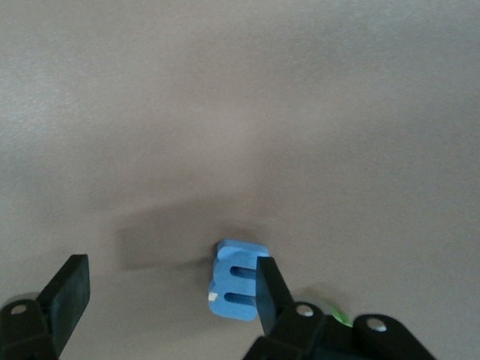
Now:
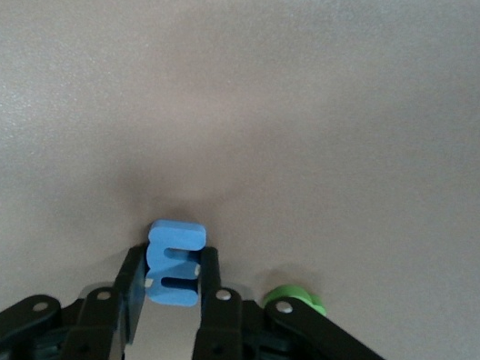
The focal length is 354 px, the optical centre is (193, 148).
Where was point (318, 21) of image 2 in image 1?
[365, 66]
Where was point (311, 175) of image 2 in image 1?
[348, 203]
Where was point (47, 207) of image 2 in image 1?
[103, 218]
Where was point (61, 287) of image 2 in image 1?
[108, 293]
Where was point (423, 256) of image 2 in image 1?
[446, 283]
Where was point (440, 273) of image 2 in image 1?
[461, 300]
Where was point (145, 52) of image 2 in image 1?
[206, 83]
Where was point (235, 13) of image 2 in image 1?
[292, 54]
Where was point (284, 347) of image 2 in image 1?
on the gripper
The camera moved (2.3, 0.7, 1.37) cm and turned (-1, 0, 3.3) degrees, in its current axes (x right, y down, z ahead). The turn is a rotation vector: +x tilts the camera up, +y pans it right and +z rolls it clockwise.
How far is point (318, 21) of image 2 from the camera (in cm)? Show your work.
In image 1: (365, 66)
Lens distortion: small
Corrected for the turn = (365, 66) rotated by (1, 0, -3.3) degrees = (361, 50)
Disparity in x = 361 - 318 = 43 px
Pixels from centre = 361 - 193 = 168 px
Depth = (focal length * move right - pixels from centre * move ahead) / disparity = (354 * 2.3 - 168 * 1.37) / 43 = (814.2 - 230.16) / 43 = 584.04 / 43 = 13.6 cm
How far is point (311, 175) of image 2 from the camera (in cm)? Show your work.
In image 1: (348, 203)
Lens distortion: small
Corrected for the turn = (348, 203) rotated by (1, 0, -3.3) degrees = (350, 188)
Disparity in x = 350 - 311 = 39 px
Pixels from centre = 350 - 193 = 157 px
Depth = (focal length * move right - pixels from centre * move ahead) / disparity = (354 * 2.3 - 157 * 1.37) / 39 = (814.2 - 215.09) / 39 = 599.11 / 39 = 15.4 cm
